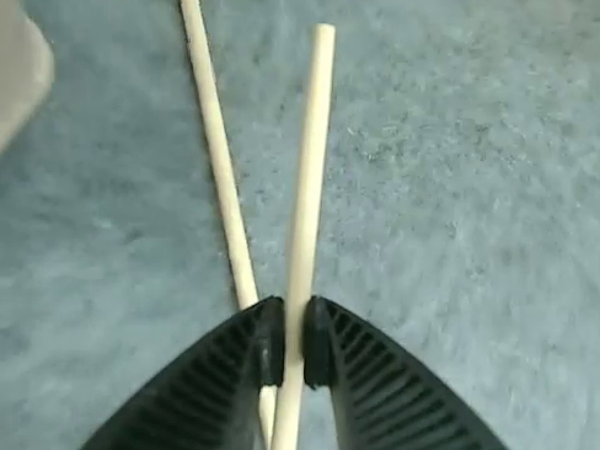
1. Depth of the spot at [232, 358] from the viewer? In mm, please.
101
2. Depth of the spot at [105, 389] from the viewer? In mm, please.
161
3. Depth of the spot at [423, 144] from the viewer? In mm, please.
199
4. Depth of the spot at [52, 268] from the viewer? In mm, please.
158
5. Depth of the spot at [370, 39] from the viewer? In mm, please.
195
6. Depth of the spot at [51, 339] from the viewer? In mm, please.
157
